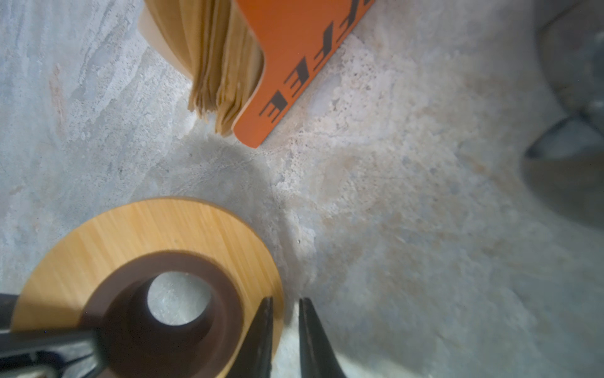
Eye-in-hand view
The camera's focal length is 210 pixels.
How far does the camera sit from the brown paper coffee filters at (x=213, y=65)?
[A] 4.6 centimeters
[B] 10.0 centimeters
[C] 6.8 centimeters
C
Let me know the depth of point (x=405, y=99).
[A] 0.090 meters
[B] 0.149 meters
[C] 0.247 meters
A
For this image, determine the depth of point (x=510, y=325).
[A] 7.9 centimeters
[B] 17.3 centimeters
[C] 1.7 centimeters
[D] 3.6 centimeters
A
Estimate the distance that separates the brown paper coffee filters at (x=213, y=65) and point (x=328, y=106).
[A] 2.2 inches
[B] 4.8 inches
A
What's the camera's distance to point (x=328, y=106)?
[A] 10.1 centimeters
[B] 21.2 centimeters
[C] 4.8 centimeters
A
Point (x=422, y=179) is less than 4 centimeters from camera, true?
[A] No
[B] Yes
A
